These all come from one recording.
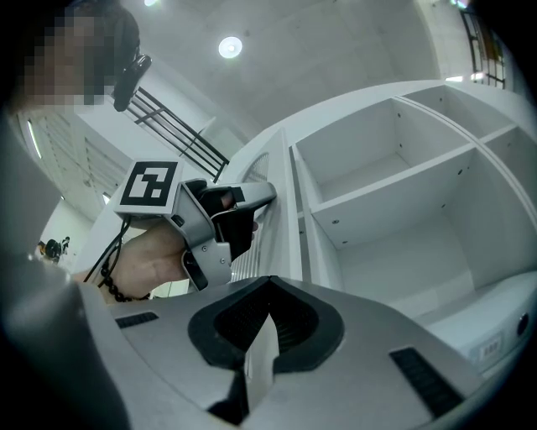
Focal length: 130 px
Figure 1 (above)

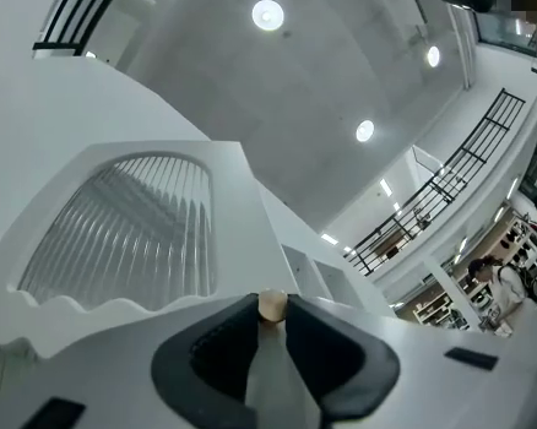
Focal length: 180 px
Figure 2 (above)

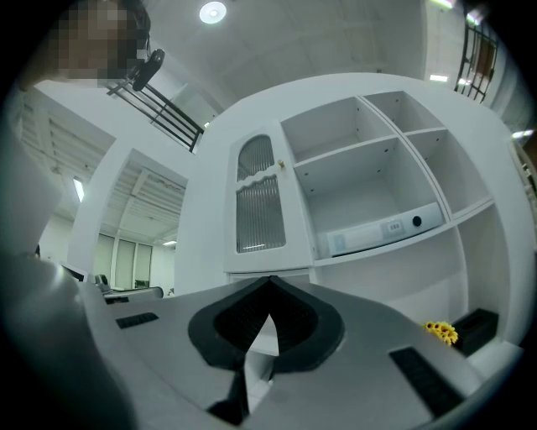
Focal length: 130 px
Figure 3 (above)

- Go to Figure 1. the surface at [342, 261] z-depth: 35.4 cm
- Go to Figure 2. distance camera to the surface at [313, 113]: 448.6 cm
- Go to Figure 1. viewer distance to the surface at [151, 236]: 10.2 cm
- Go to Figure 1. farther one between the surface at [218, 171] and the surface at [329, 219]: the surface at [218, 171]
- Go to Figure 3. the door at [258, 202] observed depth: 43.0 cm
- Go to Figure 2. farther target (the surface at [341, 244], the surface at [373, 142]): the surface at [341, 244]
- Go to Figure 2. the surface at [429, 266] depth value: 318.5 cm
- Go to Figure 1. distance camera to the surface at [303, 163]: 39.5 cm
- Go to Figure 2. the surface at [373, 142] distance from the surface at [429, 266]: 392.0 cm
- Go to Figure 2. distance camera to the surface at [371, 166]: 560.2 cm
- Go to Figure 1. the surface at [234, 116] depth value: 310.8 cm
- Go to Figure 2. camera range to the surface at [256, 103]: 412.2 cm
